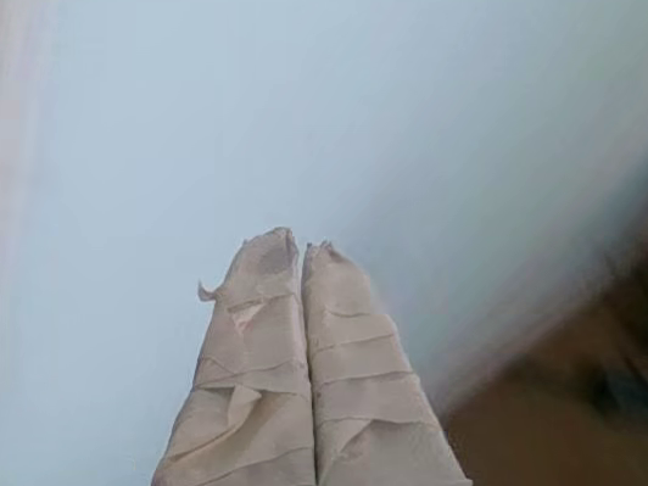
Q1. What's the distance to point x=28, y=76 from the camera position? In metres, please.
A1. 0.268 m

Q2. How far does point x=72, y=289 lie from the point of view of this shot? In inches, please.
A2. 14.1 in

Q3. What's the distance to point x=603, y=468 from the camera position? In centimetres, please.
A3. 154.6 cm

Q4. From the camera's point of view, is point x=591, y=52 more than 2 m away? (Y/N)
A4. N

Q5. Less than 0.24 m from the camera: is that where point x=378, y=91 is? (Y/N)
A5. N

